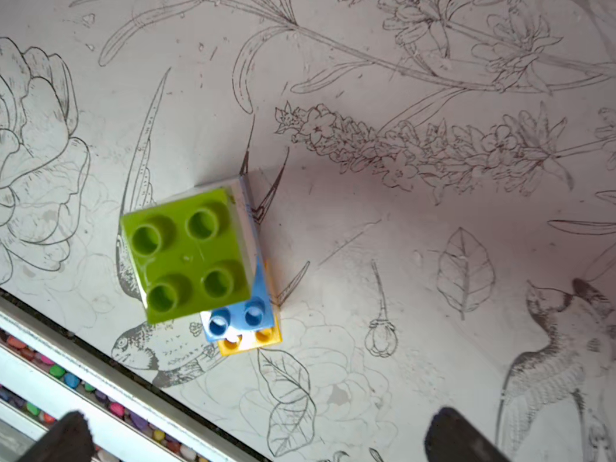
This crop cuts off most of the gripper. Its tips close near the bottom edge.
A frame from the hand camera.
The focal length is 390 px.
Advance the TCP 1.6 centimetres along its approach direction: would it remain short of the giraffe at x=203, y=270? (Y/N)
Y
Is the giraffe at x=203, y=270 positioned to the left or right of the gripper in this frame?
left
